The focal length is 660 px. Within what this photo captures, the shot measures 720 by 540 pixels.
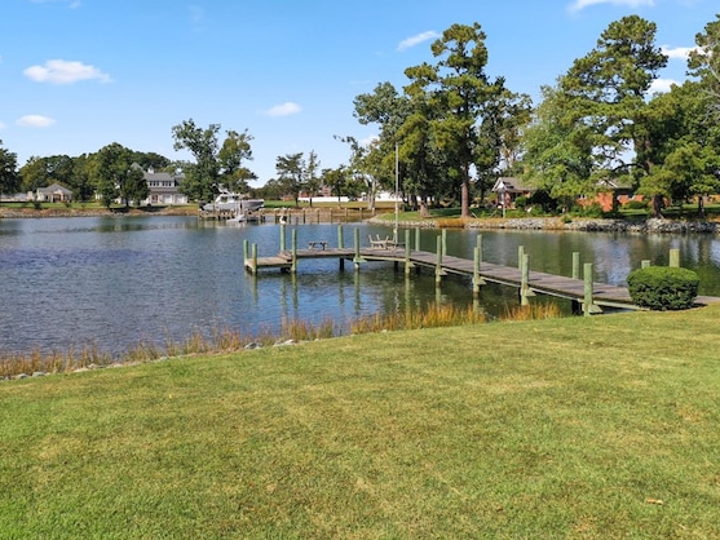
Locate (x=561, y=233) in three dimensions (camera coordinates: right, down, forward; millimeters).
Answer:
(19420, -3548, 62949)

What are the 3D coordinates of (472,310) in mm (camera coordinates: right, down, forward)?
(4009, 1450, 23367)

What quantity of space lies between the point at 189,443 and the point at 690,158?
56528 millimetres

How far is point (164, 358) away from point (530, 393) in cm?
820

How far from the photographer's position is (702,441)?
6906 millimetres

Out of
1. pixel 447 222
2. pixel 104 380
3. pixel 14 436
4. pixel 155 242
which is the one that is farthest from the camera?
pixel 447 222

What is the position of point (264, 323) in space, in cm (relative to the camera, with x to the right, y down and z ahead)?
(-326, 183, 2259)

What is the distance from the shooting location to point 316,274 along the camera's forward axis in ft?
120

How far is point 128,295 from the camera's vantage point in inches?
1136

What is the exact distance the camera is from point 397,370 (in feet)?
34.7

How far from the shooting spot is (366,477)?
6.33m

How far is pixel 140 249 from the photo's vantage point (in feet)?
173

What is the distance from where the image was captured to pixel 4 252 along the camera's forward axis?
5039 centimetres

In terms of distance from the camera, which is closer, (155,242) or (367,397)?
(367,397)

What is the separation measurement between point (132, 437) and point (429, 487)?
362cm

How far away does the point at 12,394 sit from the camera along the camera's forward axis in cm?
997

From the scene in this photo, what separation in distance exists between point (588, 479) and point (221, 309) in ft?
67.2

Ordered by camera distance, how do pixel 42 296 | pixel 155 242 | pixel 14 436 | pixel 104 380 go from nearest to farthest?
pixel 14 436
pixel 104 380
pixel 42 296
pixel 155 242

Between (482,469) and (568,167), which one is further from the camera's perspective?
(568,167)

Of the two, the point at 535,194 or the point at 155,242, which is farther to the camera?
the point at 535,194

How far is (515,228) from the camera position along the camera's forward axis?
7071 centimetres

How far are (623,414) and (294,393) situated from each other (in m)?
4.38

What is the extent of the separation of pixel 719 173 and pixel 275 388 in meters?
63.9
